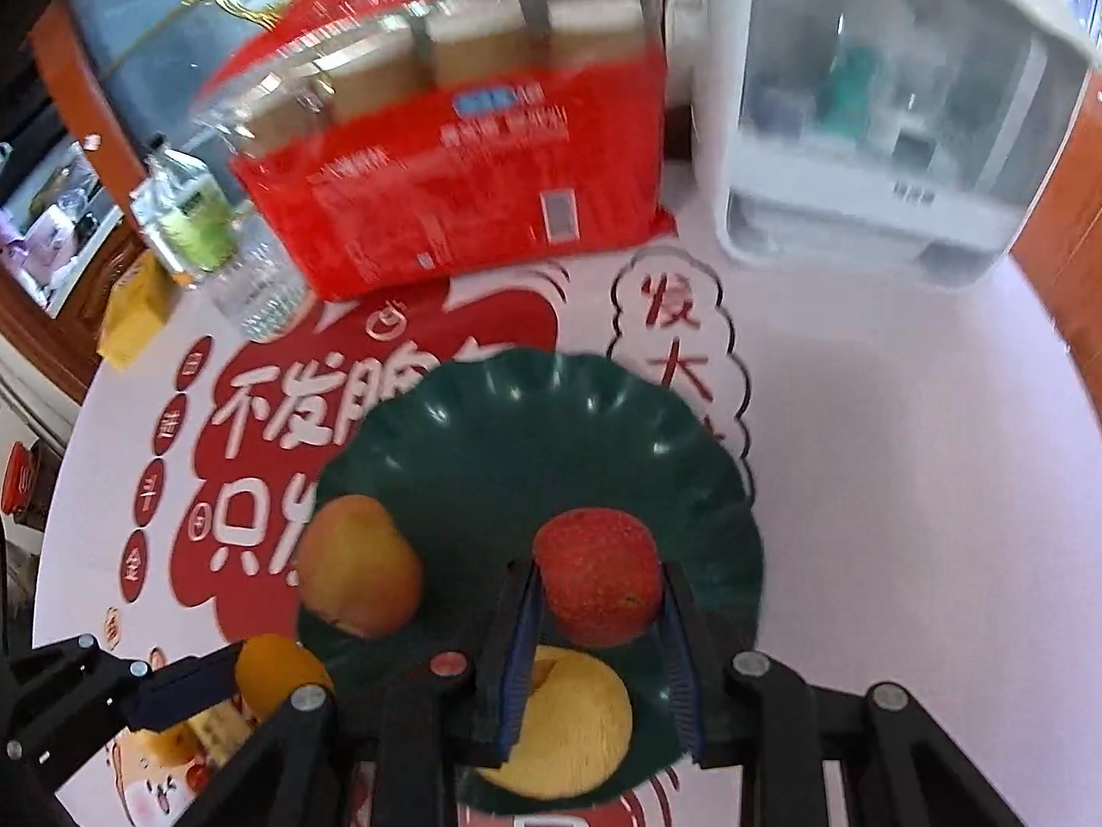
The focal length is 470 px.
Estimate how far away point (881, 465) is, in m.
0.25
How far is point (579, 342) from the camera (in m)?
0.29
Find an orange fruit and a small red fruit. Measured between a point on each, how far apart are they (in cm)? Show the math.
Orange fruit: pixel (362, 576), depth: about 17.4 cm
Small red fruit: pixel (597, 559), depth: about 10.6 cm
Offset in the image plane: about 10.2 cm
Depth offset = 17.4 - 10.6 = 6.8 cm
Straight-line distance = sqrt(offset in the image plane^2 + depth offset^2) = sqrt(10.2^2 + 6.8^2) = 12.3 cm
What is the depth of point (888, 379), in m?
0.27
